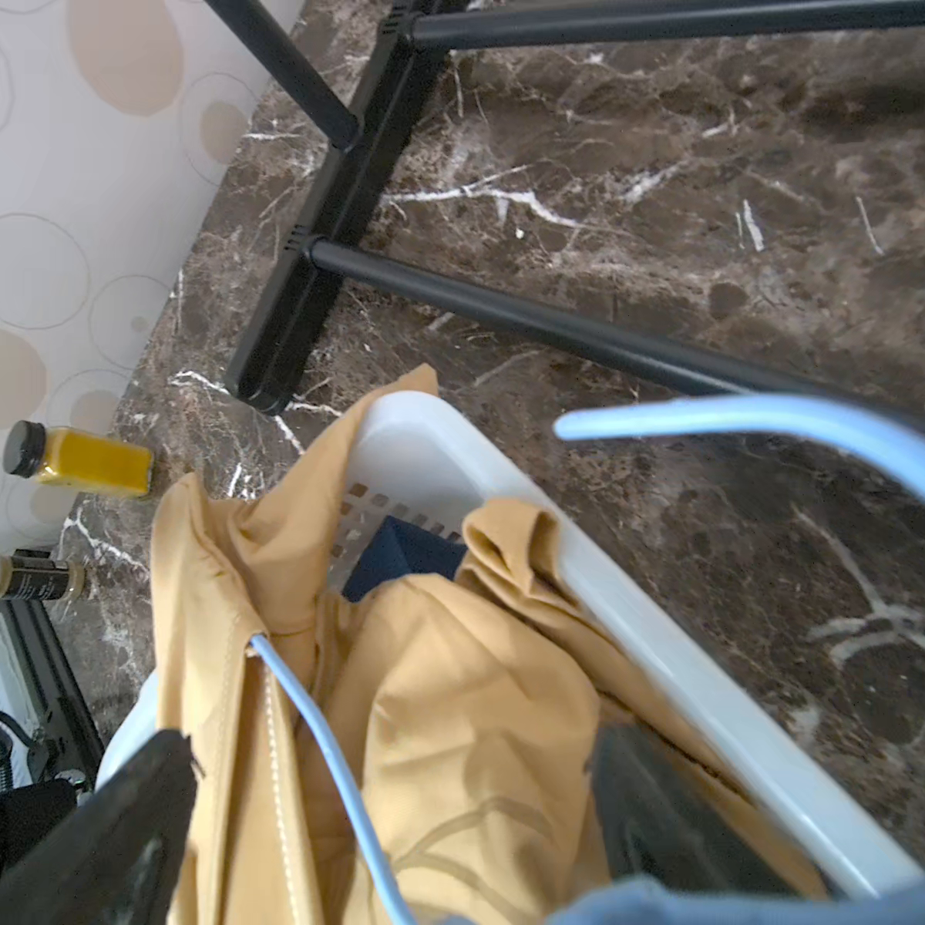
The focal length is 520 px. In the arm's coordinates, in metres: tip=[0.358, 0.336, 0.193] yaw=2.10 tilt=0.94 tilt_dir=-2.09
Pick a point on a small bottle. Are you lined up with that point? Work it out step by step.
Small bottle: pixel (63, 457)
Where the gripper would land if lowered straight down: (498, 722)
Gap right in the picture ~ -0.391 m
Gap up in the picture ~ 0.145 m
Picture right, in the arm's axes = (cos(yaw), sin(yaw)) = (cos(2.10), sin(2.10)) = (-0.505, 0.863)
Picture up, in the arm's axes = (-sin(yaw), cos(yaw)) = (-0.863, -0.505)
Move = gap right * picture right + gap up * picture up = -0.391 * (-0.505, 0.863) + 0.145 * (-0.863, -0.505) = (0.072, -0.411) m
New position = tip + move = (0.358, 0.336) + (0.072, -0.411) = (0.430, -0.075) m
Distance to move = sqrt(0.072**2 + (-0.411)**2) = 0.417 m
Lined up (within 0.02 m)? 0.417 >= 0.02, so no
